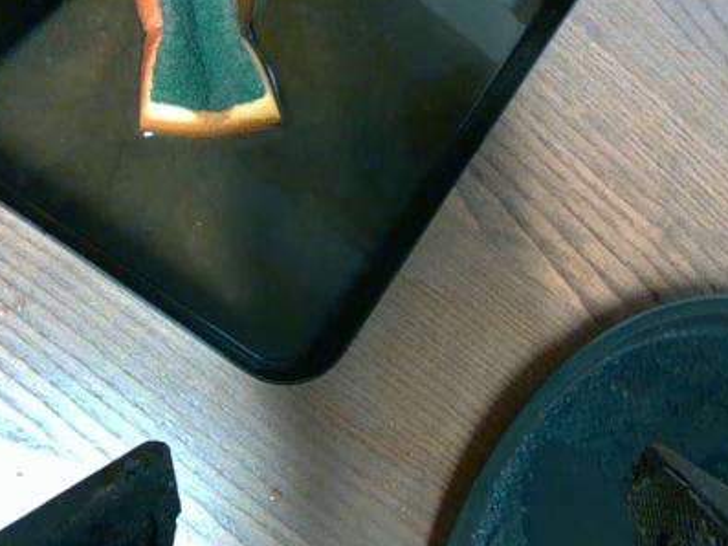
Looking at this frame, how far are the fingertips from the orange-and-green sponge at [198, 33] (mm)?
Around 209 mm
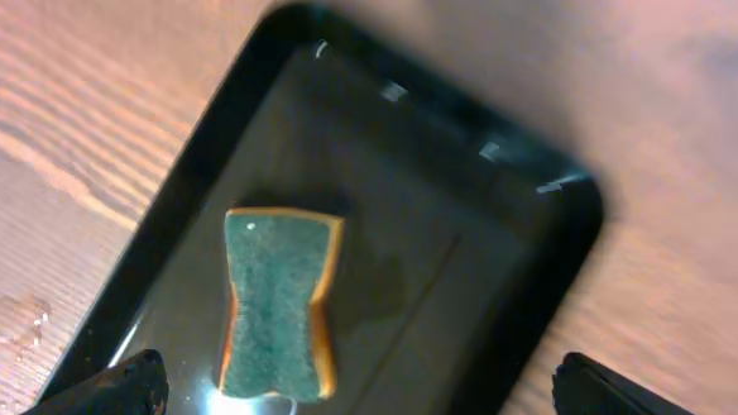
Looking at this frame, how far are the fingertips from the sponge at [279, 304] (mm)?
Around 104 mm
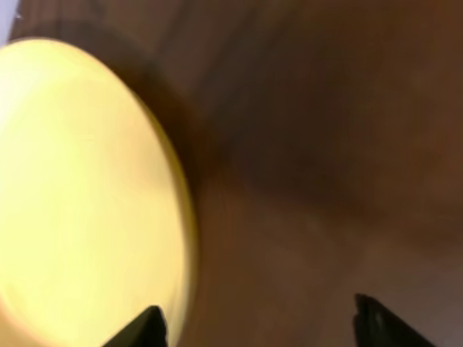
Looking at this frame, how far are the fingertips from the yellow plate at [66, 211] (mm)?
Around 144 mm
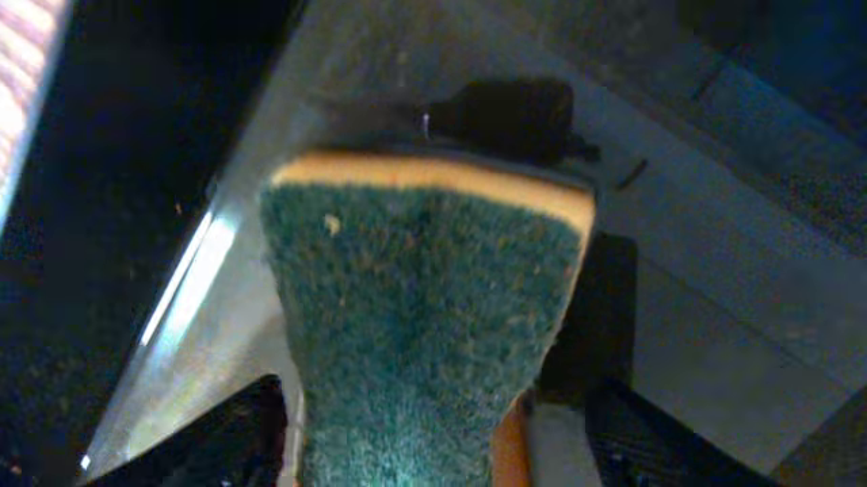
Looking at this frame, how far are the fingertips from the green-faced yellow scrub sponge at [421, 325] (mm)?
Around 31 mm
